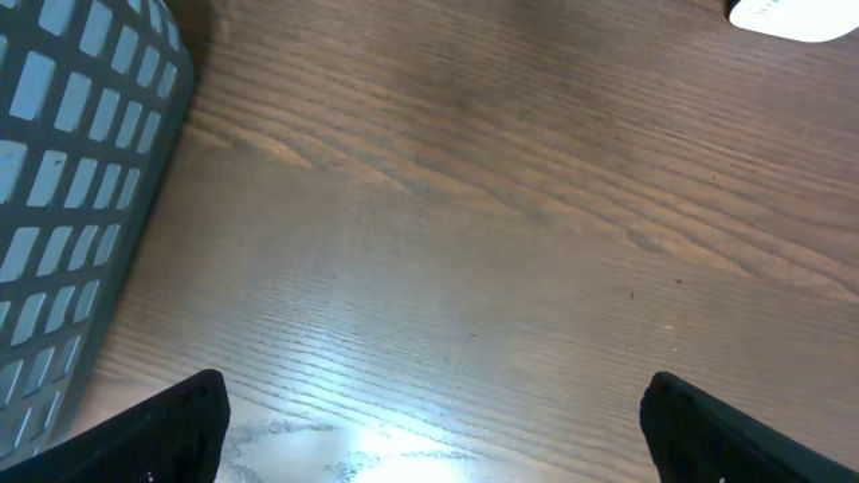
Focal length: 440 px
Input: How far am I from the grey plastic basket located at [97, 73], measured at the fingertips? Give it in cm. Number only.
Output: 22.1
